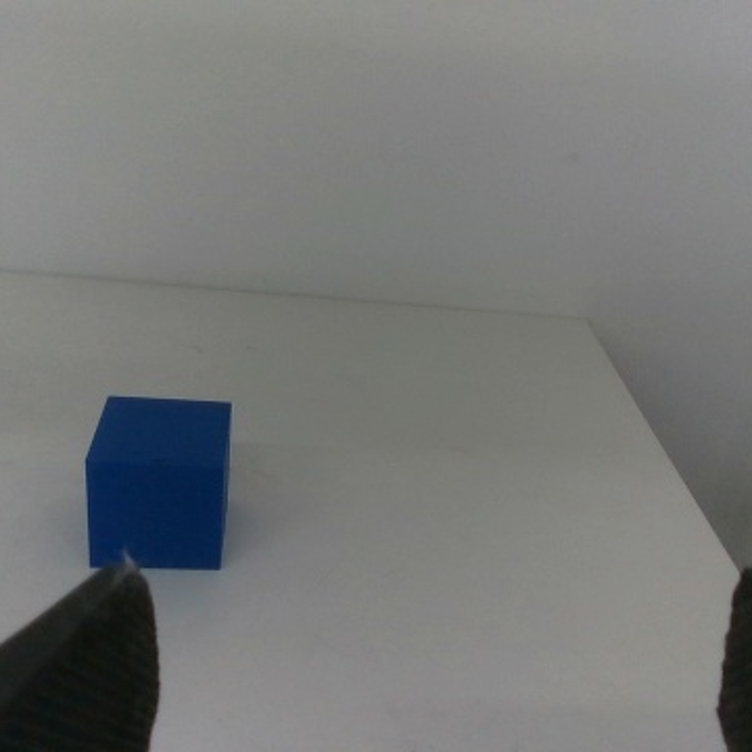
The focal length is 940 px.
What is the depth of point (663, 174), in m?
0.624
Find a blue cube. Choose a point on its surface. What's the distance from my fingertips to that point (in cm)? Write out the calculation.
Where the fingertips would meet: at (441, 635), depth ≈ 11.9 cm
Blue cube: at (161, 481), depth ≈ 36.3 cm
Ahead = object depth - fingertip depth = 36.3 - 11.9 = 24.4 cm
Right of the fingertips ≈ -9.2 cm
Down from the fingertips ≈ 0.7 cm
Total distance = √(ahead² + right² + down²) = √(24.4² + (-9.2)² + 0.7²) = 26.1 cm
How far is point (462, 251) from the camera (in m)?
0.643
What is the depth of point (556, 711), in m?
0.337
